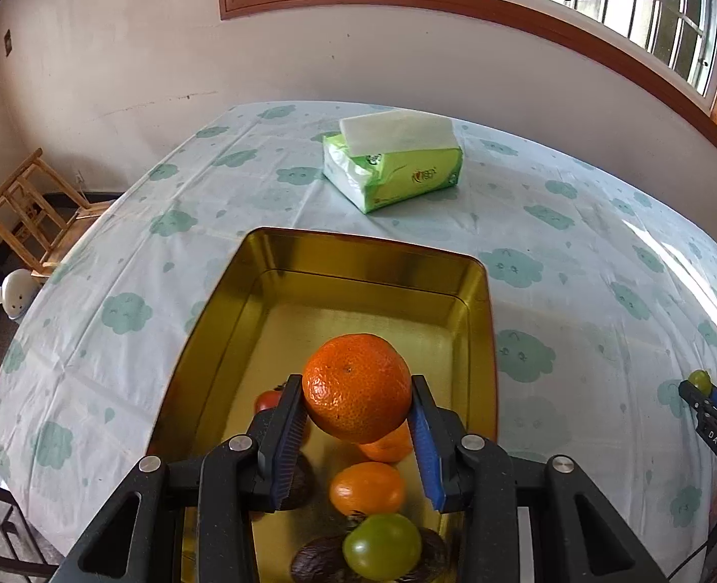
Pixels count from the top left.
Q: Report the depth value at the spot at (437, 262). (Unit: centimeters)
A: 21.9 cm.
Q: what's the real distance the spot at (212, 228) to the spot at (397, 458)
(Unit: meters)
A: 0.276 m.
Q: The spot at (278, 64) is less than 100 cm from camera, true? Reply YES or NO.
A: YES.
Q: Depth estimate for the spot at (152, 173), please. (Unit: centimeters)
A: 38.5 cm.
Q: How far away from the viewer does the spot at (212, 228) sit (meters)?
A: 0.298 m.
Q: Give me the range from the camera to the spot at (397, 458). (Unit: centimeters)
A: 15.5 cm.
